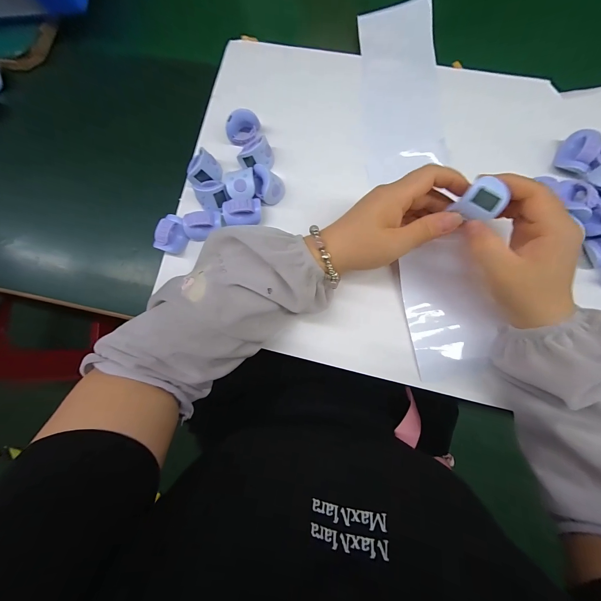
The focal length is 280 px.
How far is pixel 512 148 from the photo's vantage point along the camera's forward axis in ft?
1.305

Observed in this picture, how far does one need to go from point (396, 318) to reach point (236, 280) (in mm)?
170

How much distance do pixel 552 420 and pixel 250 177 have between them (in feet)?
1.165

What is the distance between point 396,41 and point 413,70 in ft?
0.131

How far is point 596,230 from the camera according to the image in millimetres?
273

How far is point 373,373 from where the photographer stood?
0.981 ft

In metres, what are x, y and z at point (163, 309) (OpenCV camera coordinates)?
(-0.124, 0.008, 0.253)

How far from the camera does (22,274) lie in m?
0.544

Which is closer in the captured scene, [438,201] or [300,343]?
[438,201]

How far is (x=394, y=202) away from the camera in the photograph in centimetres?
23.2

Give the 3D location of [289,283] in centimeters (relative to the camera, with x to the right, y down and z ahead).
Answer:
(-1.0, -1.4, 23.4)

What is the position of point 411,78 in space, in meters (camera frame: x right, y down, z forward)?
(0.137, -0.276, 0.344)

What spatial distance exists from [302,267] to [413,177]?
11.6cm

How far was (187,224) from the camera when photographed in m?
0.302

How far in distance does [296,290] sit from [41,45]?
1.556 feet

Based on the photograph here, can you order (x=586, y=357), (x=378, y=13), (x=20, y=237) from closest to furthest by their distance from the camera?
(x=586, y=357)
(x=378, y=13)
(x=20, y=237)

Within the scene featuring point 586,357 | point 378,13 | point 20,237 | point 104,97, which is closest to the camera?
point 586,357

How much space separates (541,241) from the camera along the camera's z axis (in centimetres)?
21.1

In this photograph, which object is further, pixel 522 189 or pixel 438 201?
pixel 438 201

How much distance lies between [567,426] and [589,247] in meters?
0.181

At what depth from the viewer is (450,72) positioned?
340 millimetres

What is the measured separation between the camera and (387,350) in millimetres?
296

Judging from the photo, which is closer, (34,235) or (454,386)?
(454,386)
